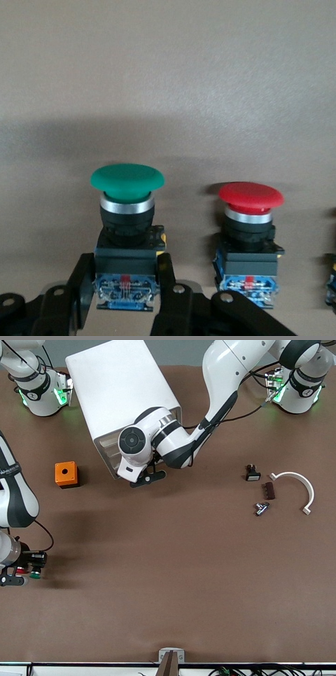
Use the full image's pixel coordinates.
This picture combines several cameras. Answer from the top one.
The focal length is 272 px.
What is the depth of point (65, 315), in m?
0.10
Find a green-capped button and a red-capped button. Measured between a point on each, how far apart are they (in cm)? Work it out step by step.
Green-capped button: at (128, 179), depth ≈ 14.5 cm
Red-capped button: at (250, 198), depth ≈ 16.0 cm
Difference across the image ≈ 7.2 cm
Depth difference = 16.0 - 14.5 = 1.5 cm
Straight-line distance = √(difference across the image² + depth difference²) = √(7.2² + 1.5²) = 7.4 cm
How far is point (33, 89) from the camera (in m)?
0.18
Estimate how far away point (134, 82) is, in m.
0.18
